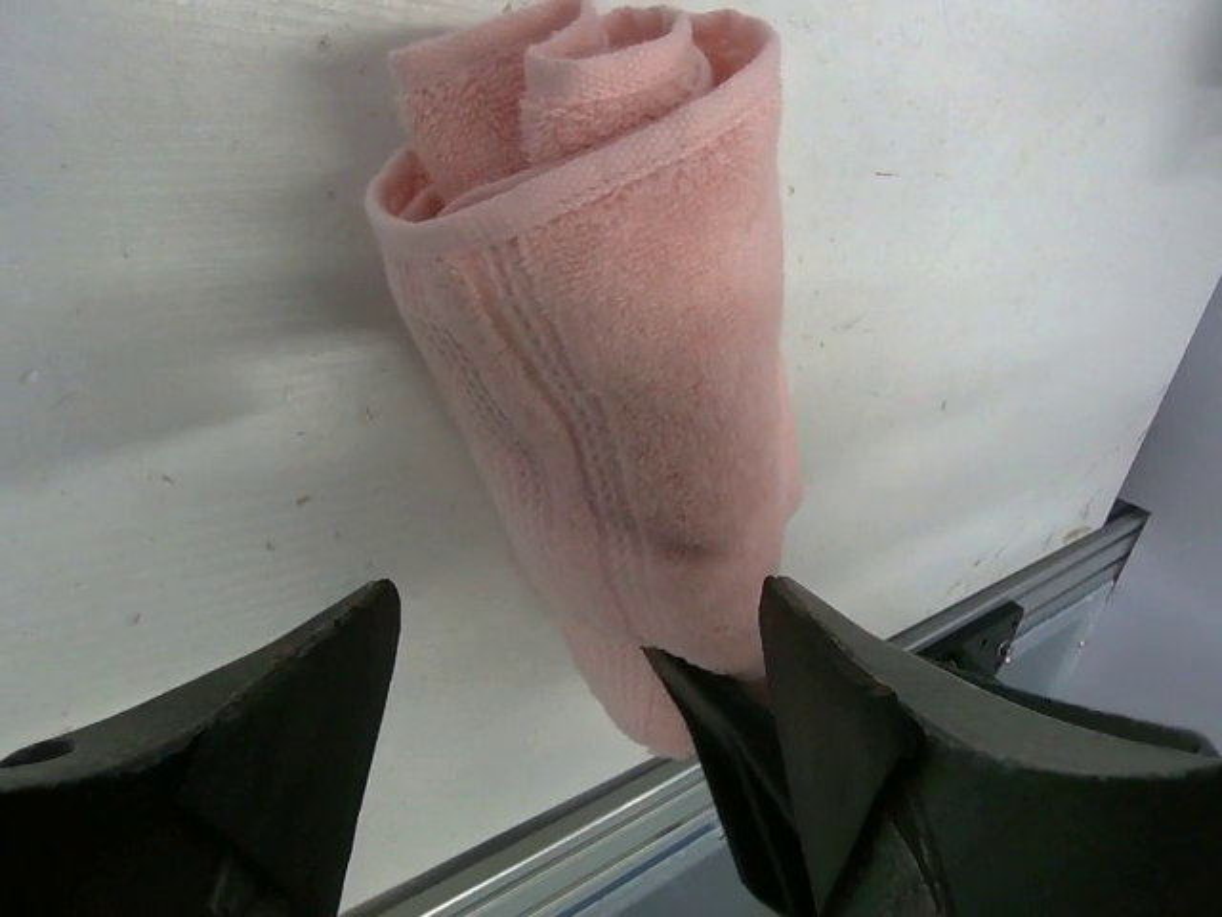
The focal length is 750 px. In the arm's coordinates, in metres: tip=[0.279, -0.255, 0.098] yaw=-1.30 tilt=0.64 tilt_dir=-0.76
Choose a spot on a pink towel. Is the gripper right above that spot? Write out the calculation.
Pink towel: pixel (575, 218)
Going straight down, the gripper lands at: (423, 418)
Gap right in the picture ≈ 0.006 m
Gap up in the picture ≈ 0.069 m
Picture right, in the arm's axes = (cos(yaw), sin(yaw)) = (cos(-1.30), sin(-1.30)) = (0.267, -0.964)
Picture up, in the arm's axes = (-sin(yaw), cos(yaw)) = (0.964, 0.267)
Move = gap right × picture right + gap up × picture up = 0.006 × (0.267, -0.964) + 0.069 × (0.964, 0.267) = (0.068, 0.013) m
Target = tip + move = (0.279, -0.255) + (0.068, 0.013) = (0.347, -0.242) m
Distance to move = √(0.068² + 0.013²) = 0.069 m
Lined up (within 0.02 m)? 0.069 ≥ 0.02, so no
